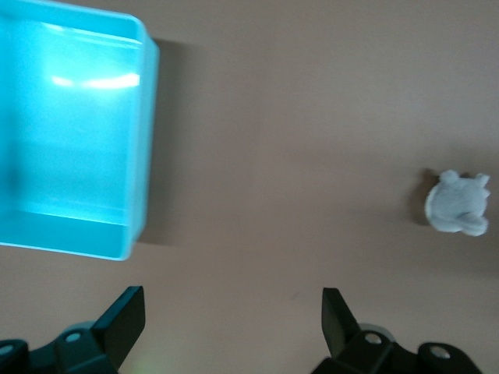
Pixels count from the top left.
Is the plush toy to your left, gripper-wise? no
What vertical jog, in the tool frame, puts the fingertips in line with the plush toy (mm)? Roughly 18 mm up.
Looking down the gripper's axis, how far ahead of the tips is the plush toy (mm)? 302 mm along the approach axis.
